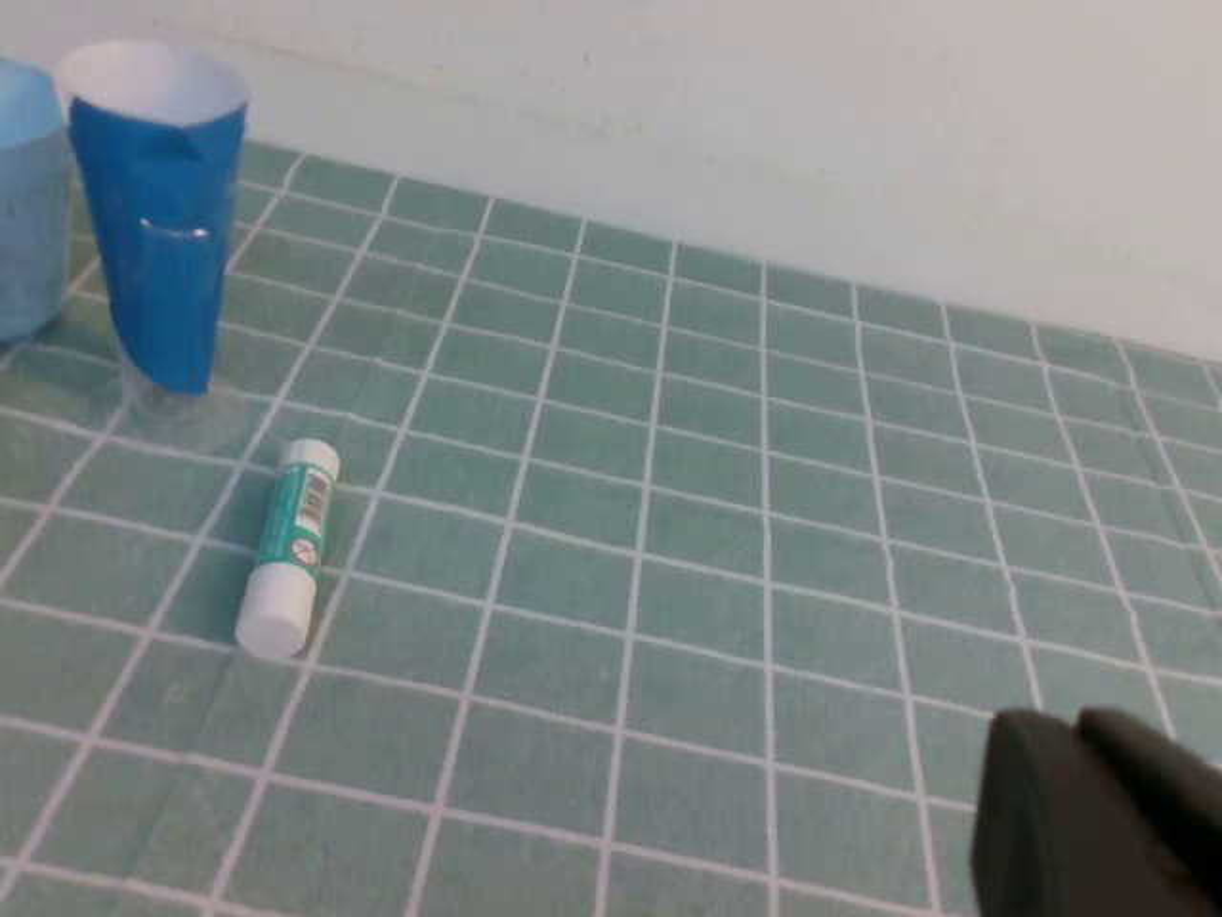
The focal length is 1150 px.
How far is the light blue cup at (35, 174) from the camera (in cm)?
40.8
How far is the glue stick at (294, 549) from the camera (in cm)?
34.7
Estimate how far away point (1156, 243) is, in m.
0.597
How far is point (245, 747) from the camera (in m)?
0.326
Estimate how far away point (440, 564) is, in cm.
39.6
